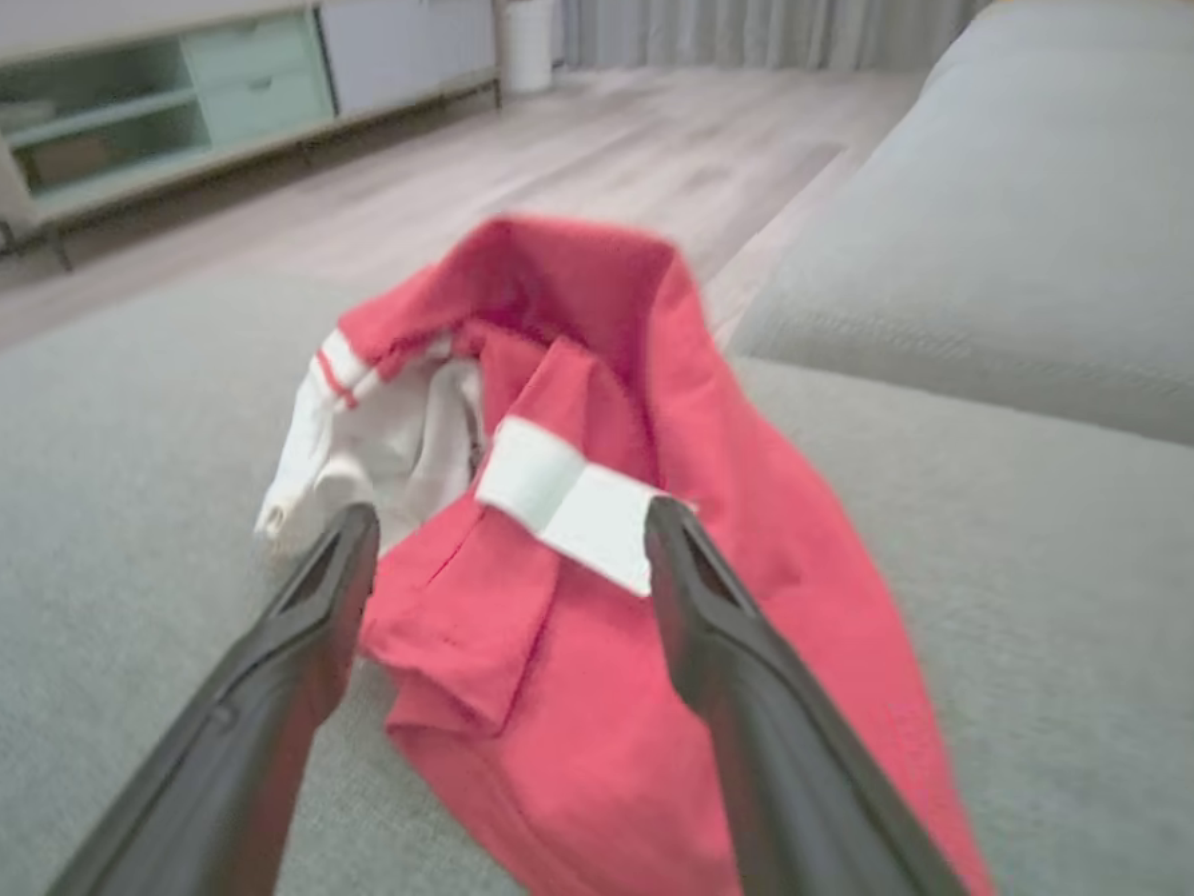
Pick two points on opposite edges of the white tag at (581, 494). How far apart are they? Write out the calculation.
True span ≈ 2.6 cm
Endpoints: (553, 548), (598, 465)
Span in the image = √((598 - 553)² + (548 - 465)²) = 94 px
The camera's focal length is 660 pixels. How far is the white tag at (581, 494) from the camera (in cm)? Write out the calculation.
Distance = focal length × true span / span in the image = 660 × 2.6 / 94 = 18.3 cm
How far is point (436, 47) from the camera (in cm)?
233.3
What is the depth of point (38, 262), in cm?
177.1
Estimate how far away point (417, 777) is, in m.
0.17
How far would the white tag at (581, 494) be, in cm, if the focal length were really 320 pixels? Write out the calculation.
Distance = focal length × true span / span in the image = 320 × 2.6 / 94 = 8.9 cm
